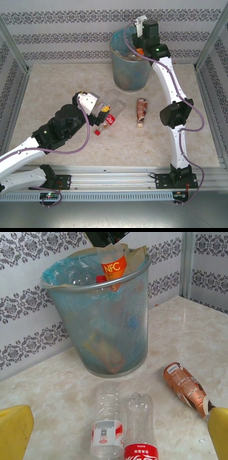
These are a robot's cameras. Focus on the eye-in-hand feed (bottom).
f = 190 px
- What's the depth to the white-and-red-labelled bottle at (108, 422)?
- 36.8 cm.
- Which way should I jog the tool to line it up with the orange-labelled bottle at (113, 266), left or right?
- Left.
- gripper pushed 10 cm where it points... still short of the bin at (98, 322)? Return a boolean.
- True
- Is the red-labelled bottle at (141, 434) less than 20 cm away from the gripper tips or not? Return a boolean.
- False
